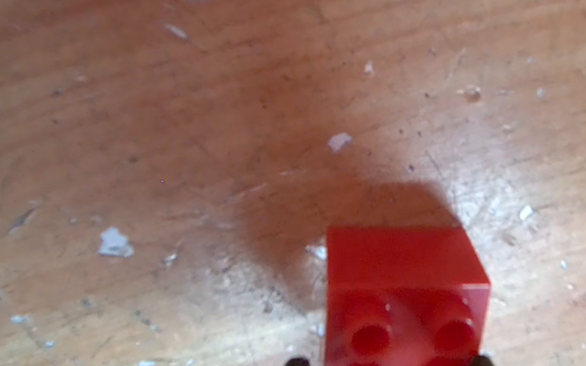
What's the depth to the small red studded plastic brick @ (401, 349)? Measure in millimeters.
92 mm
Estimate the true distance between the wooden desk @ (221, 5) and the small red studded plastic brick @ (401, 349). Measure in millimeters.
70 mm
Is the camera more than 50 mm away from the wooden desk @ (221, 5)? Return a boolean.
True
What's the straight distance from pixel (302, 36) over to pixel (363, 178)? Measure in millimeters.
31 mm
Could you work out the distance between pixel (512, 66) and pixel (69, 351)? Measure in millimeters.
112 mm
